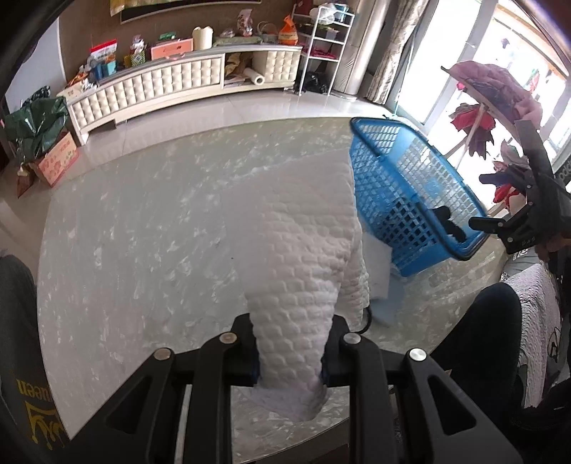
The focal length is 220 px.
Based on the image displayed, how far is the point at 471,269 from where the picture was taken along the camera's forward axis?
1.117ft

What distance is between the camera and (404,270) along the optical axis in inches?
11.28

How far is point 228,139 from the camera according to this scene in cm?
39.0

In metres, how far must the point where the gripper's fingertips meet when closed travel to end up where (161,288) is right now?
0.188

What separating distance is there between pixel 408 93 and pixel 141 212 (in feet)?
7.131

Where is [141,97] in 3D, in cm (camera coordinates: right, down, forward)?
(-87.5, -84.6, 89.9)

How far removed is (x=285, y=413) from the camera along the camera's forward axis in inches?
2.80

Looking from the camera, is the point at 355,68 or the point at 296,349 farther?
the point at 355,68

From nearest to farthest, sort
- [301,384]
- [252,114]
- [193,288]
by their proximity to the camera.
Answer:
[301,384], [193,288], [252,114]

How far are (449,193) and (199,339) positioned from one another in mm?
434

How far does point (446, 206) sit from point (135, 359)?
1.694 ft

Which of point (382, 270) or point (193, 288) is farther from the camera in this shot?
point (382, 270)

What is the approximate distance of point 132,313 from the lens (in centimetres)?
20.9

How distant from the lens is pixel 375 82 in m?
1.441

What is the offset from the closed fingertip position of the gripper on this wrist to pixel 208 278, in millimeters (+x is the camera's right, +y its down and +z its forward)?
(-95, 15, 123)

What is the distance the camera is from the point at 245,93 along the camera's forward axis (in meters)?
1.310

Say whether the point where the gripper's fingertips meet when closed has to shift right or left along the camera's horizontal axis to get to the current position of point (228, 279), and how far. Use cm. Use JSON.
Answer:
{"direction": "left", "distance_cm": 7.0}

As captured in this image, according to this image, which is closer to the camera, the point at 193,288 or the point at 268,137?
the point at 193,288

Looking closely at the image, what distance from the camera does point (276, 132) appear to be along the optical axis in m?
0.426

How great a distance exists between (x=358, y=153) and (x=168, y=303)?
326 mm

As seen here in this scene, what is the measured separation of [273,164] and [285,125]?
14.6 cm

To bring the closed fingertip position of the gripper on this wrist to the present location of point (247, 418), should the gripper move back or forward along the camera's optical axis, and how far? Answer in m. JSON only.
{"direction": "forward", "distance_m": 0.048}

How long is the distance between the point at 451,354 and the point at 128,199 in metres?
0.576

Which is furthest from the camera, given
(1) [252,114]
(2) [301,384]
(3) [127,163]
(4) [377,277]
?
(1) [252,114]

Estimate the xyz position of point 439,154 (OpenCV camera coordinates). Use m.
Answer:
(0.270, -0.148, 0.296)

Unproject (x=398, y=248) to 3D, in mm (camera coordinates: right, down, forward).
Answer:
(157, 15, 281)

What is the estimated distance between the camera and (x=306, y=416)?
0.229 feet
